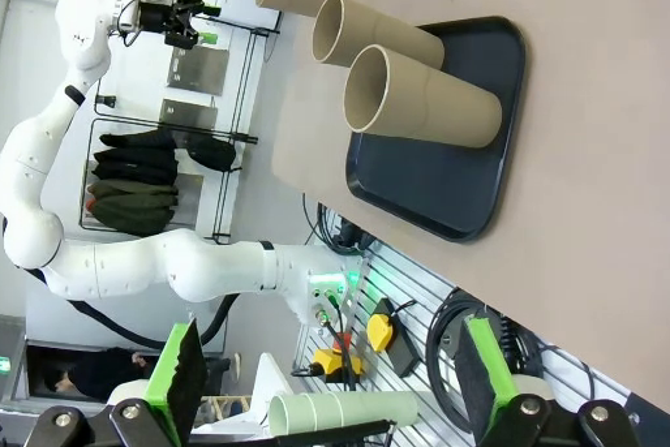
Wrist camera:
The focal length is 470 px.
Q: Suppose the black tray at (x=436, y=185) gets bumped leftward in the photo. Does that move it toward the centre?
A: Yes
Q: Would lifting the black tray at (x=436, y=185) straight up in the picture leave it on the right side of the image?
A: Yes
